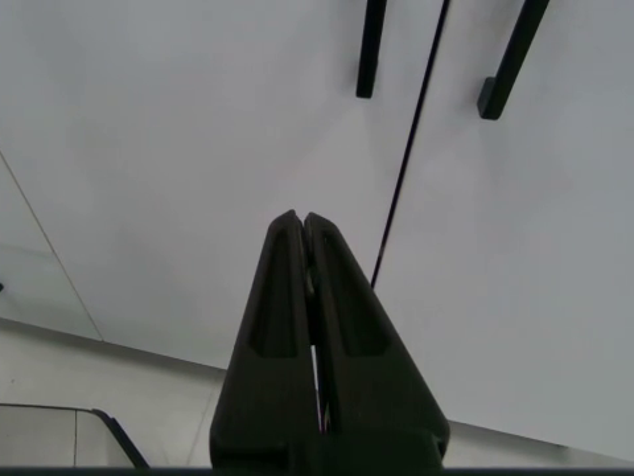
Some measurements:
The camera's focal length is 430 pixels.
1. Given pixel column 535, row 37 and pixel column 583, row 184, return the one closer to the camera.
Pixel column 535, row 37.
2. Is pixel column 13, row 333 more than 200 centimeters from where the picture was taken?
No.
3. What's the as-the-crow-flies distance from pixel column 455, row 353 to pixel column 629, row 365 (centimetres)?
About 16.1 centimeters.
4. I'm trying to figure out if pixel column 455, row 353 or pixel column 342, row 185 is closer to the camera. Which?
Pixel column 342, row 185.
